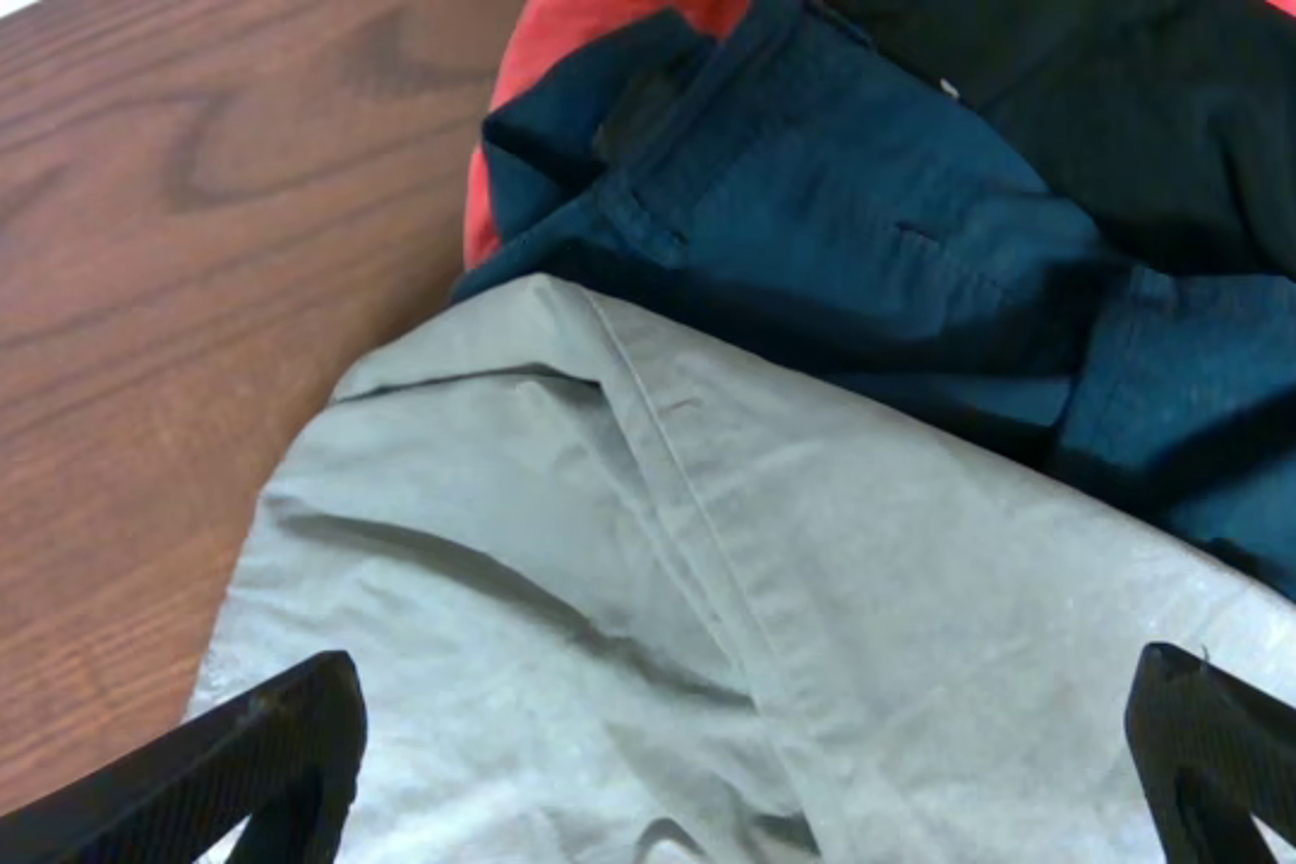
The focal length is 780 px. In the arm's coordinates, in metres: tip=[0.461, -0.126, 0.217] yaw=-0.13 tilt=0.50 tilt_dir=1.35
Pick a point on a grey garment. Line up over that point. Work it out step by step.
Grey garment: pixel (742, 632)
Spot straight below the gripper: (718, 580)
Error right in the picture ≈ 0.007 m
Error up in the picture ≈ -0.015 m
Picture right, in the arm's axes = (cos(yaw), sin(yaw)) = (cos(-0.13), sin(-0.13)) = (0.992, -0.130)
Picture up, in the arm's axes = (-sin(yaw), cos(yaw)) = (0.130, 0.992)
Move = error right × picture right + error up × picture up = 0.007 × (0.992, -0.130) + (-0.015) × (0.130, 0.992) = (0.005, -0.016) m
Target = tip + move = (0.461, -0.126) + (0.005, -0.016) = (0.466, -0.142) m
Distance to move = √(0.005² + (-0.016)²) = 0.017 m
Lined up to begin with (within 0.02 m)? 0.017 < 0.02, so yes
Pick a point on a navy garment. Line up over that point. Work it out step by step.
Navy garment: pixel (750, 181)
Spot straight below the gripper: (718, 580)
Error right in the picture ≈ 0.010 m
Error up in the picture ≈ 0.130 m
Picture right, in the arm's axes = (cos(yaw), sin(yaw)) = (cos(-0.13), sin(-0.13)) = (0.992, -0.130)
Picture up, in the arm's axes = (-sin(yaw), cos(yaw)) = (0.130, 0.992)
Move = error right × picture right + error up × picture up = 0.010 × (0.992, -0.130) + 0.130 × (0.130, 0.992) = (0.027, 0.128) m
Target = tip + move = (0.461, -0.126) + (0.027, 0.128) = (0.488, 0.002) m
Distance to move = √(0.027² + 0.128²) = 0.131 m
Lined up to begin with (within 0.02 m)? 0.131 ≥ 0.02, so no
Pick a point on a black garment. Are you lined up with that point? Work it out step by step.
Black garment: pixel (1234, 145)
Spot straight below the gripper: (718, 580)
Error right in the picture ≈ 0.214 m
Error up in the picture ≈ 0.169 m
Picture right, in the arm's axes = (cos(yaw), sin(yaw)) = (cos(-0.13), sin(-0.13)) = (0.992, -0.130)
Picture up, in the arm's axes = (-sin(yaw), cos(yaw)) = (0.130, 0.992)
Move = error right × picture right + error up × picture up = 0.214 × (0.992, -0.130) + 0.169 × (0.130, 0.992) = (0.234, 0.140) m
Target = tip + move = (0.461, -0.126) + (0.234, 0.140) = (0.695, 0.014) m
Distance to move = √(0.234² + 0.140²) = 0.273 m
Lined up (within 0.02 m)? 0.273 ≥ 0.02, so no
